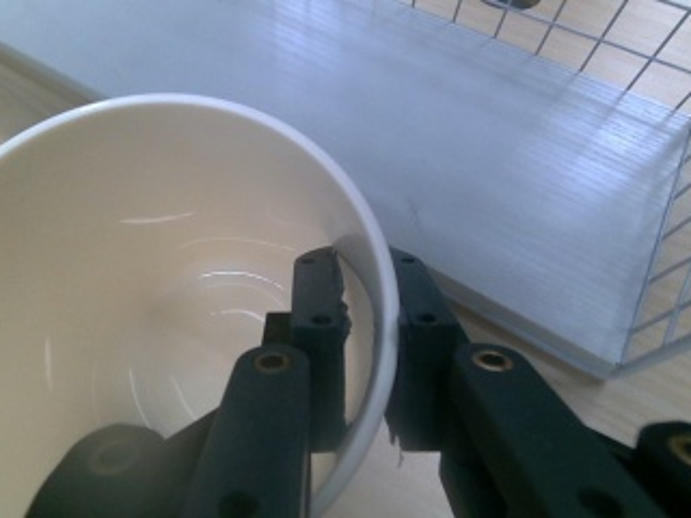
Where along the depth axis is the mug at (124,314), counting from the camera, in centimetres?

15.9 centimetres

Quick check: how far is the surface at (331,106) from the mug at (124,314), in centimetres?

14.2 centimetres

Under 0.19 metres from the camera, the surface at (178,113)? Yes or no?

yes

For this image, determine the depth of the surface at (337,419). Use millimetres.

78 millimetres

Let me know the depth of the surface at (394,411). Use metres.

0.083 metres

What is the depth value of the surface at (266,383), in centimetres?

6.5 centimetres

